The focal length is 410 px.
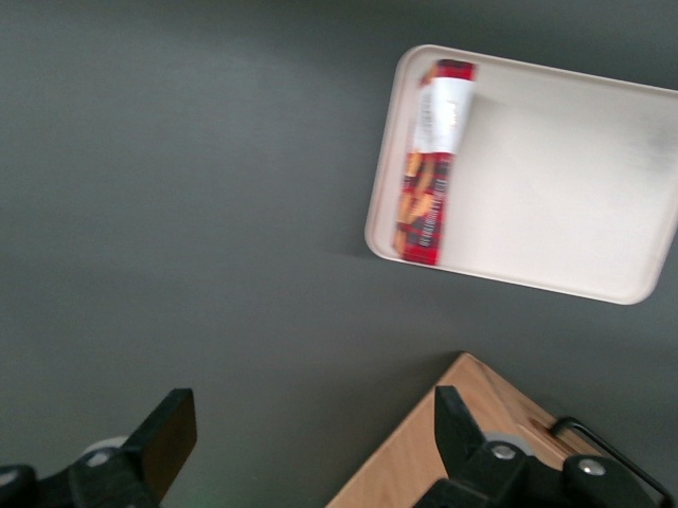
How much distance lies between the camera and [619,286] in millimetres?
539

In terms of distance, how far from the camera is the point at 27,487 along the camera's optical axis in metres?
0.096

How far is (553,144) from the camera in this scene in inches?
20.06

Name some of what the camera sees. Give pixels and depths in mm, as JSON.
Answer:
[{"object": "cabinet", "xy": [407, 463], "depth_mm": 506}, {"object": "tray", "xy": [561, 180], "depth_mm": 517}]

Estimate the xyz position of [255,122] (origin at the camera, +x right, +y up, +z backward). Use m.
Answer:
(-0.110, 0.176, -0.524)

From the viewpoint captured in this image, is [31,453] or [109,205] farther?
[31,453]

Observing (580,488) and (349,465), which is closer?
(580,488)

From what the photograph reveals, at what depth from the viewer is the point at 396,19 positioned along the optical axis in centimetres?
49.2

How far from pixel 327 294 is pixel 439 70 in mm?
306

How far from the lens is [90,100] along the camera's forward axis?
0.530 meters

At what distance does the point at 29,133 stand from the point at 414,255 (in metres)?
0.530

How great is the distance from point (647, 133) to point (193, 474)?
790mm

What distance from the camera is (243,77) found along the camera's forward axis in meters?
0.514

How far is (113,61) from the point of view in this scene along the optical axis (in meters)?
0.519

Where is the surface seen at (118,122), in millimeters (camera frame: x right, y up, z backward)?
(-293, 180, -534)

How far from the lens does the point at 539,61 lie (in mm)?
492

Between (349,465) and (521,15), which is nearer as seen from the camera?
(521,15)

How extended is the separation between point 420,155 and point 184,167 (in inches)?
12.01
